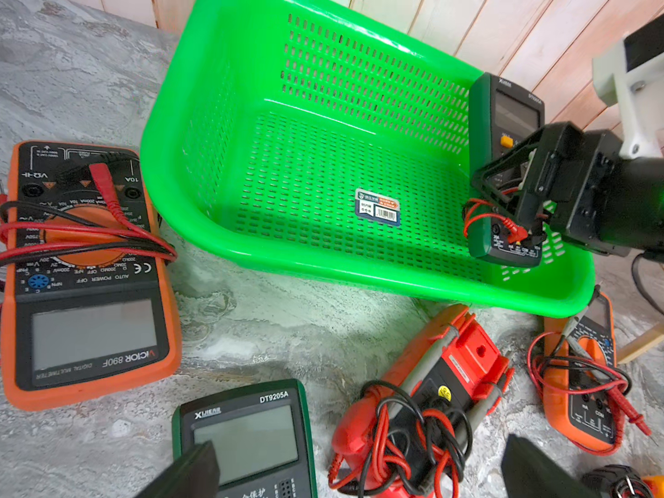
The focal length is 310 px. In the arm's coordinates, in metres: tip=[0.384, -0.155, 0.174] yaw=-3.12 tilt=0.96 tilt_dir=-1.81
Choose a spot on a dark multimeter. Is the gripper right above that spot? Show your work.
Dark multimeter: at (254, 421)
Where the gripper would land: (290, 443)
Error right in the picture ≈ -0.027 m
Error up in the picture ≈ 0.013 m
Picture right, in the arm's axes = (cos(yaw), sin(yaw)) = (cos(-3.12), sin(-3.12)) = (-1.000, -0.022)
Picture up, in the arm's axes = (-sin(yaw), cos(yaw)) = (0.022, -1.000)
Move = error right × picture right + error up × picture up = -0.027 × (-1.000, -0.022) + 0.013 × (0.022, -1.000) = (0.027, -0.012) m
Goal = tip + move = (0.384, -0.155) + (0.027, -0.012) = (0.411, -0.167) m
Distance to move = √(0.027² + (-0.012)²) = 0.030 m
Lined up (within 0.02 m)? 0.030 ≥ 0.02, so no
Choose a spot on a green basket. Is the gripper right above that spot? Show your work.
Green basket: at (308, 107)
Where the gripper would land: (290, 443)
Error right in the picture ≈ -0.011 m (as if seen from straight overhead; perspective puts the point's pixel right of the landing spot)
Error up in the picture ≈ 0.323 m
Picture right, in the arm's axes = (cos(yaw), sin(yaw)) = (cos(-3.12), sin(-3.12)) = (-1.000, -0.022)
Picture up, in the arm's axes = (-sin(yaw), cos(yaw)) = (0.022, -1.000)
Move = error right × picture right + error up × picture up = -0.011 × (-1.000, -0.022) + 0.323 × (0.022, -1.000) = (0.018, -0.323) m
Goal = tip + move = (0.384, -0.155) + (0.018, -0.323) = (0.402, -0.478) m
Distance to move = √(0.018² + (-0.323)²) = 0.324 m
Lined up (within 0.02 m)? 0.324 ≥ 0.02, so no
